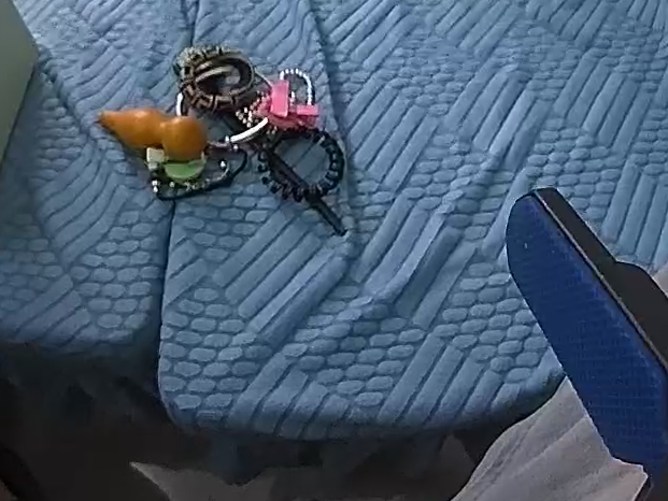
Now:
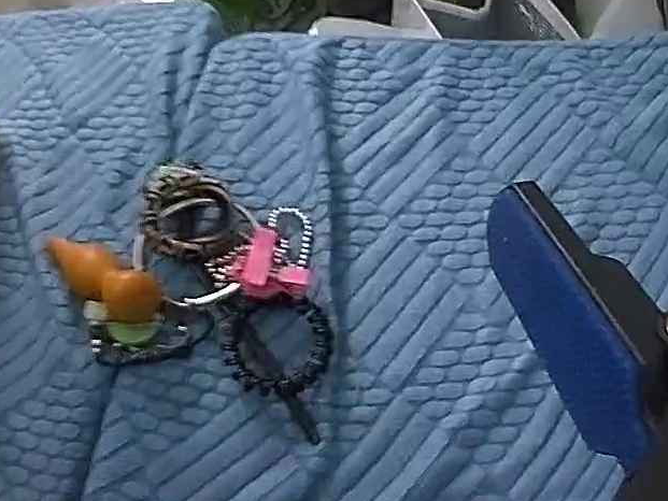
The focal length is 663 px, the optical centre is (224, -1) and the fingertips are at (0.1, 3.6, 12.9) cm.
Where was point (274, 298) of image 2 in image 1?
[294, 130]
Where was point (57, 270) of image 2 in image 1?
[111, 135]
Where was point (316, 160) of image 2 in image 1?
[309, 34]
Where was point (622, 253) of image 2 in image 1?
[551, 88]
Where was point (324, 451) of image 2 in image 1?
[351, 239]
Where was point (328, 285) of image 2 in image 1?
[333, 119]
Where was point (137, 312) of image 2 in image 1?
[190, 150]
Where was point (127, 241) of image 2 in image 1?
[168, 104]
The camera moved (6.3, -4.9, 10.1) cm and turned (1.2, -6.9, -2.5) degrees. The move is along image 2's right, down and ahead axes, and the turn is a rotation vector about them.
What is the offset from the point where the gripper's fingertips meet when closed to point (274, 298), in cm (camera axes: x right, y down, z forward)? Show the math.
Match in image 1: (294, 130)
Lens distortion: too large to triangulate
Estimated depth ≈ 29.1 cm
Right of the camera ≈ 2.4 cm
Down from the camera ≈ 14.1 cm
From the fingertips = (right, down, depth) − fingertips = (2.4, 14.1, 29.1) − (0.1, 3.6, 12.9) = (2.3, 10.5, 16.2) cm
Between the fingers? no
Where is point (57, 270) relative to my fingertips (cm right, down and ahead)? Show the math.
Match in image 1: (111, 135)
Lens distortion: too large to triangulate
Estimated depth ≈ 32.7 cm
Right of the camera ≈ -9.0 cm
Down from the camera ≈ 14.5 cm
From the fingertips = (right, down, depth) − fingertips = (-9.0, 14.5, 32.7) − (0.1, 3.6, 12.9) = (-9.1, 10.9, 19.8) cm
Between the fingers? no
